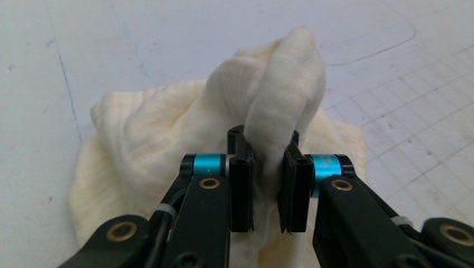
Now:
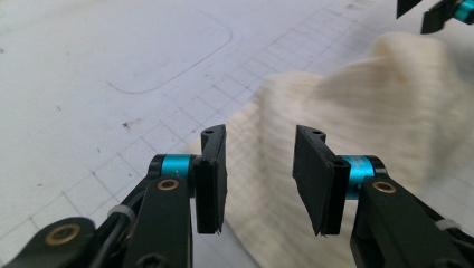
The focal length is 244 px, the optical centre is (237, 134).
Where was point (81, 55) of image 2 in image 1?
[272, 16]
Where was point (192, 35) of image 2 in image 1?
[374, 22]
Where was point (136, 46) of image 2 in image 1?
[321, 20]
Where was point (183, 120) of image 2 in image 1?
[372, 102]
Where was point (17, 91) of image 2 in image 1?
[222, 34]
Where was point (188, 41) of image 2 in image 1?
[371, 28]
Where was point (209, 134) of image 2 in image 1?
on the gripper
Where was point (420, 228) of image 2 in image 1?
on the gripper
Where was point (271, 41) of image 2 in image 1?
[460, 48]
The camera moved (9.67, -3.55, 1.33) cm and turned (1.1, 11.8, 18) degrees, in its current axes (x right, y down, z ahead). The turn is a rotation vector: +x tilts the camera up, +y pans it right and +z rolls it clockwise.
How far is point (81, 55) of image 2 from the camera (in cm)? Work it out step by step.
In image 1: (272, 16)
Lens distortion: small
Corrected for the turn = (272, 16) rotated by (-1.1, -11.8, -18) degrees = (185, 24)
Parallax in x = 185 - 81 = 104 px
Pixels from centre = 185 - 237 = -52 px
Depth = (focal length * move right - pixels from centre * move ahead) / parallax = (244 * 9.67 - (-52) * 1.33) / 104 = (2359.48 - (-69.16)) / 104 = 2428.64 / 104 = 23.4 cm
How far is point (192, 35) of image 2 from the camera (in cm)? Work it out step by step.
In image 1: (374, 22)
Lens distortion: small
Corrected for the turn = (374, 22) rotated by (-1.1, -11.8, -18) degrees = (278, 9)
Parallax in x = 278 - 192 = 86 px
Pixels from centre = 278 - 237 = 41 px
Depth = (focal length * move right - pixels from centre * move ahead) / parallax = (244 * 9.67 - 41 * 1.33) / 86 = (2359.48 - 54.53) / 86 = 2304.95 / 86 = 26.8 cm
